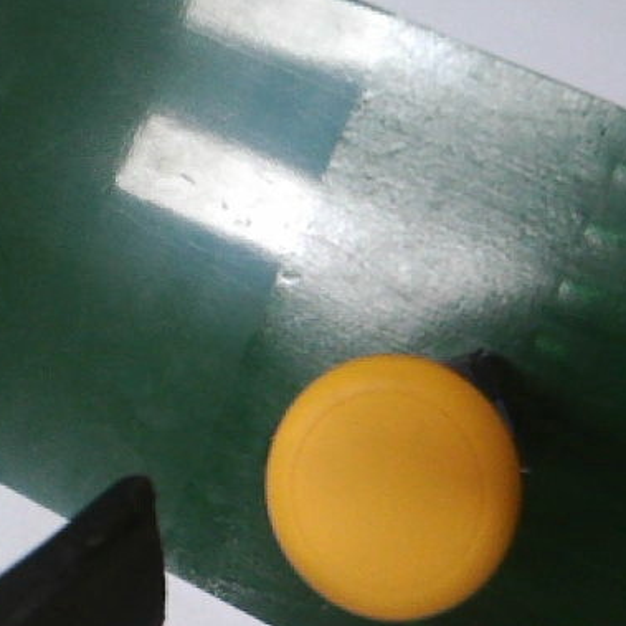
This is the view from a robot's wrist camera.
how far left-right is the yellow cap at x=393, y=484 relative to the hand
0.1 inches left
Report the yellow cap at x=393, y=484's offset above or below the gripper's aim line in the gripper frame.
0.5 inches up
